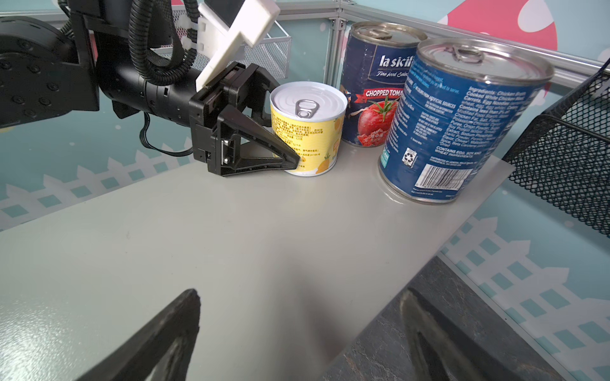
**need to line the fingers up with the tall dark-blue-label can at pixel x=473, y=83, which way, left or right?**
The answer is right.

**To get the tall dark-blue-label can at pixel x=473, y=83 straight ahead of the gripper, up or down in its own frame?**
It's up.

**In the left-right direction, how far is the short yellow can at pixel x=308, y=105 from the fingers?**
Estimate: 1.0cm right.

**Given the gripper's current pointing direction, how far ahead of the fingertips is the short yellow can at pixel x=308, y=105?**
The short yellow can at pixel x=308, y=105 is 14.9cm ahead.

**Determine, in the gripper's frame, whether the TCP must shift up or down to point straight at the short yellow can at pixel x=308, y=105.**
Shift up.

